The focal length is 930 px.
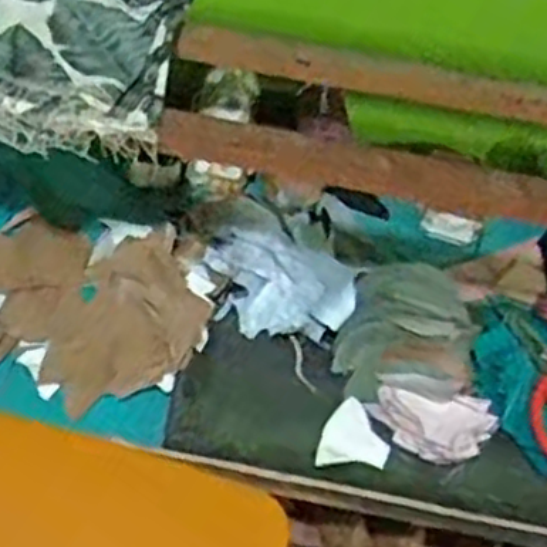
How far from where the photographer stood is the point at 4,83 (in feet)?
2.343

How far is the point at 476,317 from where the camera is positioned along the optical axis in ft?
3.186

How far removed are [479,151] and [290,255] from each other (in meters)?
0.363

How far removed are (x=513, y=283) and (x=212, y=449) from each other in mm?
417

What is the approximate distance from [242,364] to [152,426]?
0.375 ft

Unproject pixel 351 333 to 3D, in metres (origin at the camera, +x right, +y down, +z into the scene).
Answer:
(0.074, 0.057, 0.915)

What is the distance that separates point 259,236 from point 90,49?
0.957ft

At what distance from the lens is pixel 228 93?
41.55 inches

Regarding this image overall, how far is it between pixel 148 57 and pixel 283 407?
1.166ft

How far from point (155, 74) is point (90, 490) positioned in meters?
0.356

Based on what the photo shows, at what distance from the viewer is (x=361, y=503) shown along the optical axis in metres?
0.867

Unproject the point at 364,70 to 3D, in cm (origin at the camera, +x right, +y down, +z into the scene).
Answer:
(8.6, -19.6, 90.3)

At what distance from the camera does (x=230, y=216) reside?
1.008 metres

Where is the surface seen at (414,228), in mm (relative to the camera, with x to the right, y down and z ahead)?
(160, -53, 1095)

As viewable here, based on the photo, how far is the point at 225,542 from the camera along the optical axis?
787 millimetres

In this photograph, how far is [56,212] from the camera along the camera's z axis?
3.563 ft

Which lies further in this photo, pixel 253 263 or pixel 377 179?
pixel 253 263

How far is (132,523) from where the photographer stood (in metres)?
0.785

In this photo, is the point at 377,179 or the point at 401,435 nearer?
the point at 377,179

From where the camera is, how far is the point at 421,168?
0.764 metres
